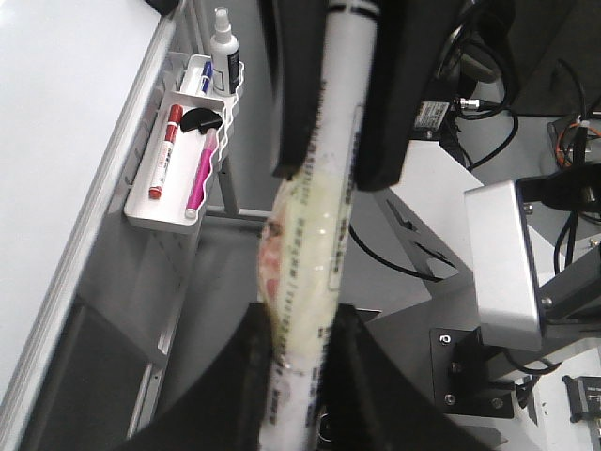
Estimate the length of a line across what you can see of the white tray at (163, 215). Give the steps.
Physical size ≈ 9.6 cm
Edges: (152, 131), (224, 157)
Size in the image = √((224 − 152)² + (157 − 131)²) = 77 px
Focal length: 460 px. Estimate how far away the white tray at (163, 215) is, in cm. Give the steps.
Distance from the camera = focal length × physical size ÷ size in the image = 460 × 9.6 ÷ 77 = 57.4 cm
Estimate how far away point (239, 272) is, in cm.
122.5
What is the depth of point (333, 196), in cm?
9.6
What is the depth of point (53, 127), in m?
0.358
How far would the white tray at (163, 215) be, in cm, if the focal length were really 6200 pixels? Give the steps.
Distance from the camera = focal length × physical size ÷ size in the image = 6200 × 9.6 ÷ 77 = 773.0 cm
